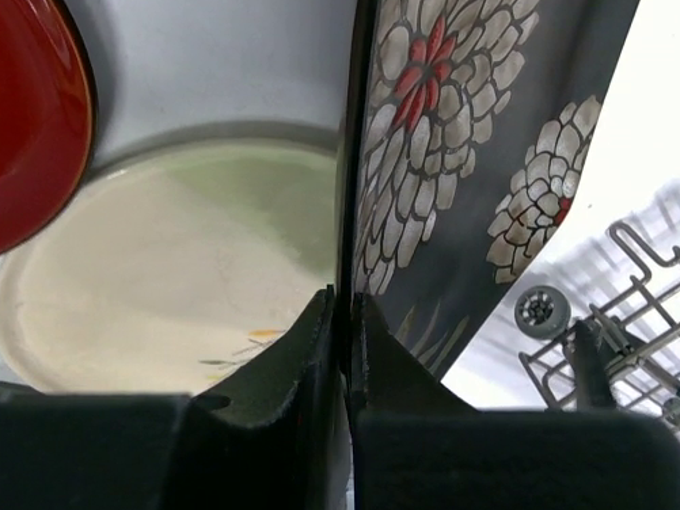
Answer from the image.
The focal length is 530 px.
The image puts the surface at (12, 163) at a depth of 18.3cm.
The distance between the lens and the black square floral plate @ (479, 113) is 18.7cm.
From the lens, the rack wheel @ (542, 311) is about 33.2cm away.
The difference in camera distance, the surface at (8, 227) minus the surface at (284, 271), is -7.5cm.
